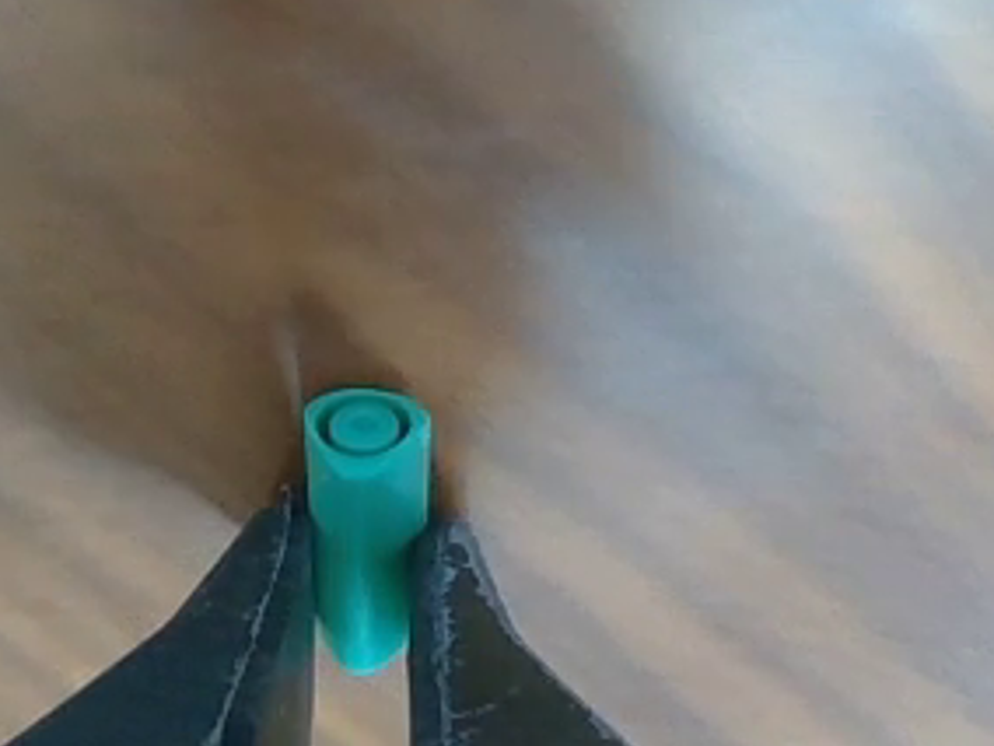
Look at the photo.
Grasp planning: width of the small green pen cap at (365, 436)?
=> 11 mm
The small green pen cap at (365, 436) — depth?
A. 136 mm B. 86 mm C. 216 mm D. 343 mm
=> A. 136 mm
